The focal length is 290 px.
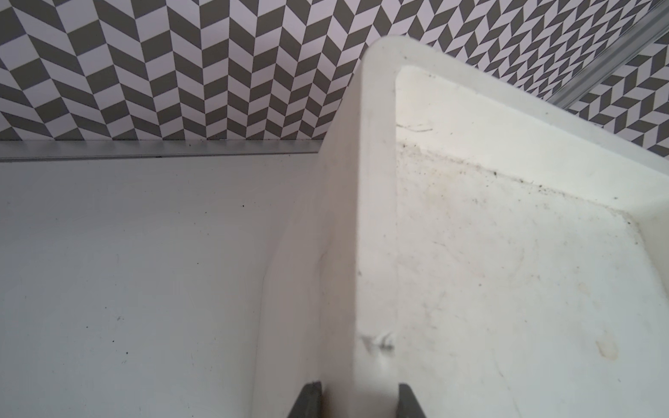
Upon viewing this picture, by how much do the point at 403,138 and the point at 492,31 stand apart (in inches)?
14.30

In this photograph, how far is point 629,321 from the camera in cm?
17.4

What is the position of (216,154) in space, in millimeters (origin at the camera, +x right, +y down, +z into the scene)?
(-157, -67, 400)

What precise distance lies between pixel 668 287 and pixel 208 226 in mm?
427

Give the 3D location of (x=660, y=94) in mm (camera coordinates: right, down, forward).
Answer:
(560, -187, 484)

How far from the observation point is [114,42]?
0.281 meters

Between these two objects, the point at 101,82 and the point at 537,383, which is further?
the point at 101,82

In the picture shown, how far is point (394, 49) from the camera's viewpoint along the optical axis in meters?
0.123

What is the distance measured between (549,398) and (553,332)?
1.28 inches

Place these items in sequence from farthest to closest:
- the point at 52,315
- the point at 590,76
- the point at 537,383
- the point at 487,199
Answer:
the point at 590,76 → the point at 52,315 → the point at 487,199 → the point at 537,383

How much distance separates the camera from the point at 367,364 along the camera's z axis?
2.88 inches

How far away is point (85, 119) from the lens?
33.3 cm

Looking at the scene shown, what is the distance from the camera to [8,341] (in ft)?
0.811

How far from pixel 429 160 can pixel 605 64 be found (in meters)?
0.612

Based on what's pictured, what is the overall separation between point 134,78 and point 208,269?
0.199 metres

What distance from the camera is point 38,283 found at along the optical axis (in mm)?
271

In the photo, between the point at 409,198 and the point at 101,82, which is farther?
the point at 101,82

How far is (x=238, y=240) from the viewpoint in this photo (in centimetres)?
35.2

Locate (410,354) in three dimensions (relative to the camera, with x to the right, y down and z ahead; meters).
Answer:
(0.034, 0.061, 0.124)

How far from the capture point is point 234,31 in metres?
0.304

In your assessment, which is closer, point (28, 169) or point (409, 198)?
point (409, 198)

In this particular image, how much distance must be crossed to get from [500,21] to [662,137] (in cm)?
37.5

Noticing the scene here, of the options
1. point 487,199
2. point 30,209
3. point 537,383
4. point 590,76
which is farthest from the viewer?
point 590,76
